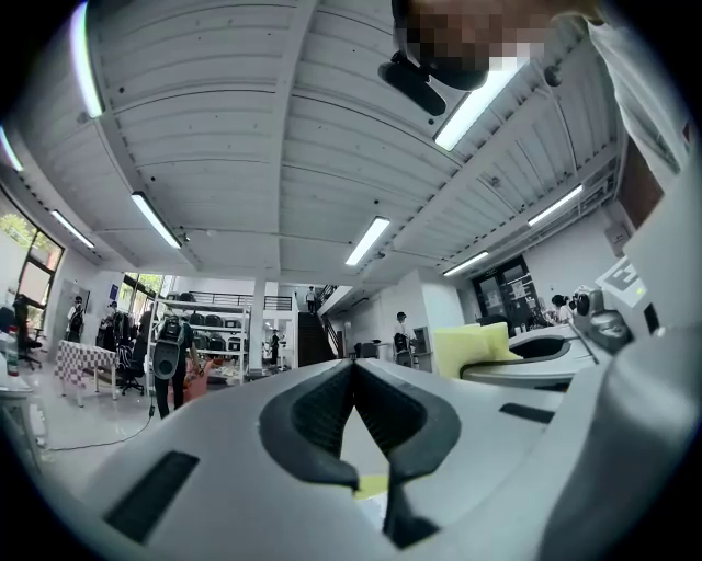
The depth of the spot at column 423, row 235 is 2824 mm.
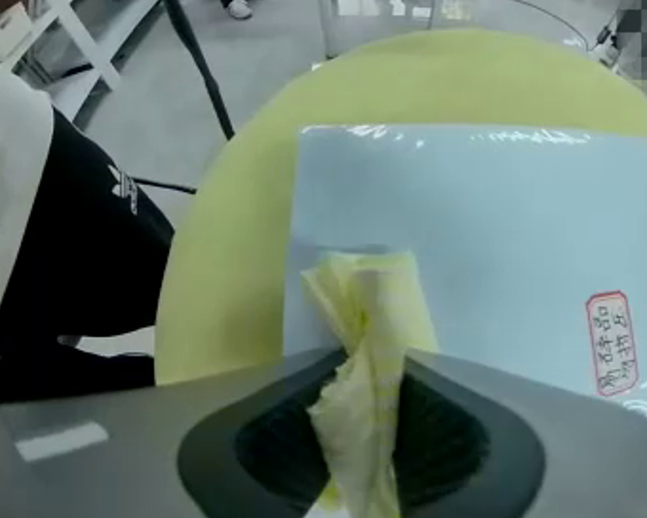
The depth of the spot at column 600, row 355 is 101 mm.
